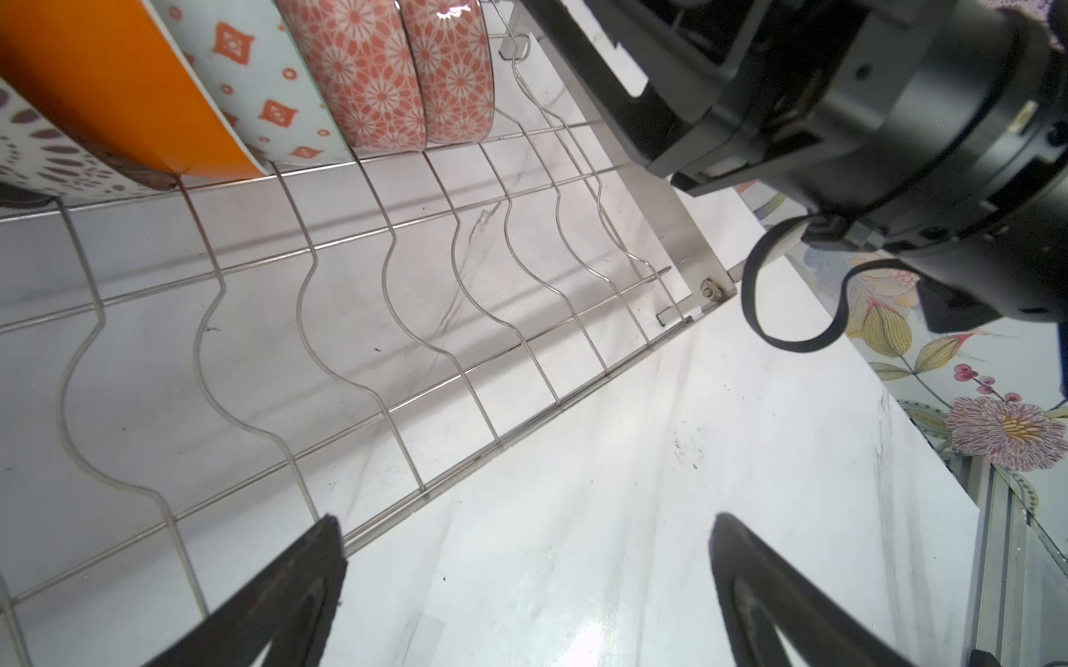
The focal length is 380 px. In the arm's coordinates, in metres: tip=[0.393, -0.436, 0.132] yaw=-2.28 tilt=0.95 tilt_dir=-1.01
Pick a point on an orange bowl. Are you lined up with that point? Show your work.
Orange bowl: pixel (90, 59)
Going straight down, the gripper lands at: (439, 522)
Offset right in the picture ≈ -0.131 m
Offset up in the picture ≈ 0.121 m
Picture right, in the arm's axes = (cos(yaw), sin(yaw)) = (cos(-2.28), sin(-2.28)) = (-0.651, -0.759)
Picture up, in the arm's axes = (-sin(yaw), cos(yaw)) = (0.759, -0.651)
Move = offset right × picture right + offset up × picture up = -0.131 × (-0.651, -0.759) + 0.121 × (0.759, -0.651) = (0.177, 0.021) m
New position = tip + move = (0.393, -0.436) + (0.177, 0.021) = (0.570, -0.415) m
Distance to move = √(0.177² + 0.021²) = 0.178 m
Lined up (within 0.02 m)? 0.178 ≥ 0.02, so no
